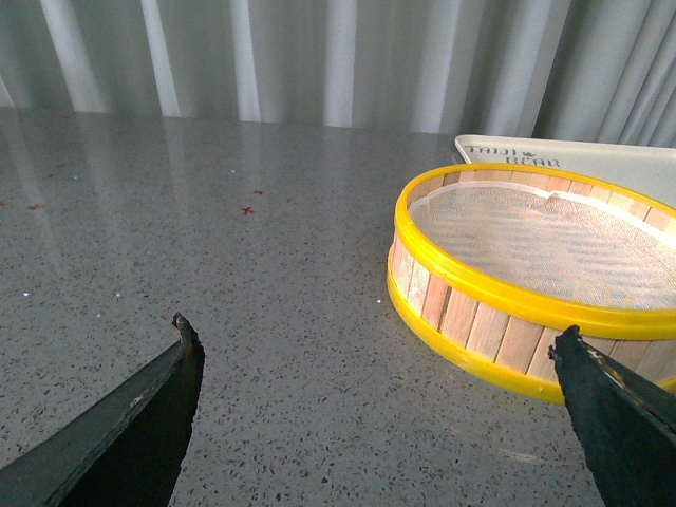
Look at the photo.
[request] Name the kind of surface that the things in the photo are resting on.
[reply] They are resting on a glossy grey surface with speckles.
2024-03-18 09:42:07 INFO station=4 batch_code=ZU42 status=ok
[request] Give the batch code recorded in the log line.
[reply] ZU42
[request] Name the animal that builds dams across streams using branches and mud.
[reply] The beaver
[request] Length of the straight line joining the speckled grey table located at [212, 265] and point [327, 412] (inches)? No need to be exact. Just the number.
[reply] 7
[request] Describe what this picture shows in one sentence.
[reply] An empty rounded container with yellow rims and wood-look sides sits on a speckled grey surface, with a pale flat object behind it and two dark gripper fingers in the foreground.
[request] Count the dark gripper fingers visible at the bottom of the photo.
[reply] There are two gripper fingers.
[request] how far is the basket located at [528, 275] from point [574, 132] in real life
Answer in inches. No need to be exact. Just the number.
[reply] 21
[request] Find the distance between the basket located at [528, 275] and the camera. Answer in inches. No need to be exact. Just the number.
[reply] 12
